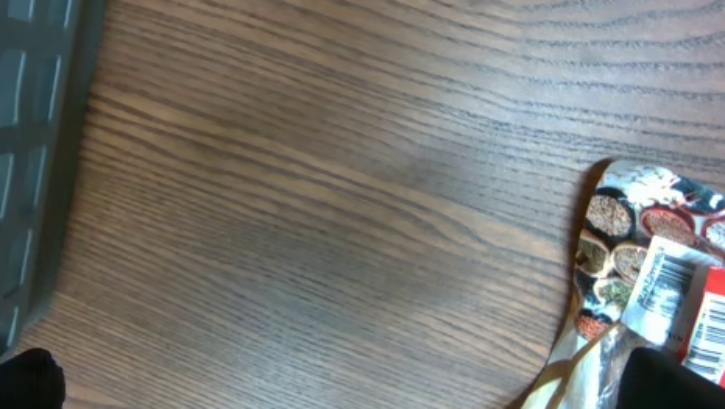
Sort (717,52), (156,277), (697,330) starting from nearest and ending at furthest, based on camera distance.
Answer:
(697,330)
(717,52)
(156,277)

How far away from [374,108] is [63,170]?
151 millimetres

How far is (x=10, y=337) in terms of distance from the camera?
0.695 feet

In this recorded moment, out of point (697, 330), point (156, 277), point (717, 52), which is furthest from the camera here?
point (156, 277)

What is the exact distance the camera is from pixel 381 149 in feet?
0.767

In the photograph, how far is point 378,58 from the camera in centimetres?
22.7

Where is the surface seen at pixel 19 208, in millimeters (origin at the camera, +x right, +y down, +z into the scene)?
(-135, 2, 189)

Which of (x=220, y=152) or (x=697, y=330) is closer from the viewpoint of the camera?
(x=697, y=330)

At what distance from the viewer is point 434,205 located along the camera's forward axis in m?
0.237

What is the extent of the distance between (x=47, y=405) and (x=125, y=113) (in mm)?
177

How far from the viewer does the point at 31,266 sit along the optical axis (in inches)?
8.37

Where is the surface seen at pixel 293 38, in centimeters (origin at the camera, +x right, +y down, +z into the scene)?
(-3.1, -7.5, 22.7)

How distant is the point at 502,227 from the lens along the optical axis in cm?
23.7

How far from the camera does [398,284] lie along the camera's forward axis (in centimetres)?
24.6

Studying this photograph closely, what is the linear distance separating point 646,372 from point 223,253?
207mm

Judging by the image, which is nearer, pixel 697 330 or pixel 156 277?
pixel 697 330

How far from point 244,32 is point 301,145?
5.8cm

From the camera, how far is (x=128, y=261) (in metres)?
0.252

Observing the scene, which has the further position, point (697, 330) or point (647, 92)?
point (647, 92)

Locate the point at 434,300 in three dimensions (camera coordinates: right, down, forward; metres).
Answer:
(0.034, 0.046, 0.246)

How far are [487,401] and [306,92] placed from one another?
0.174 meters

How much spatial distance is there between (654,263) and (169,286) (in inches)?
8.64

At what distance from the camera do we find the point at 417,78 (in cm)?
22.7
